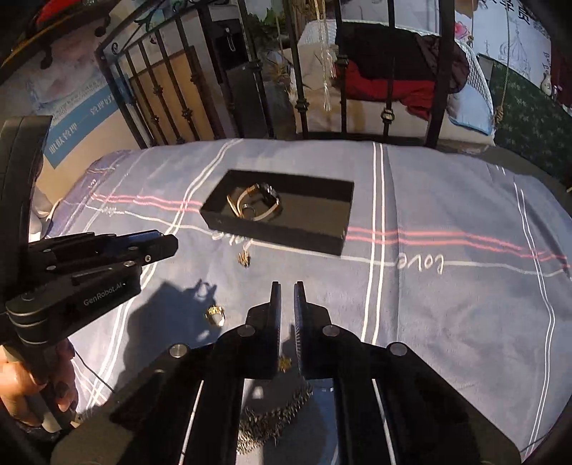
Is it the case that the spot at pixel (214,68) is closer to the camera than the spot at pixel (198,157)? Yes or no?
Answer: No
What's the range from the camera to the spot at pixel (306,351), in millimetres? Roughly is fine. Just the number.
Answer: 73
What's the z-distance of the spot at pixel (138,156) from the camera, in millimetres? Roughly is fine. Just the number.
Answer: 537
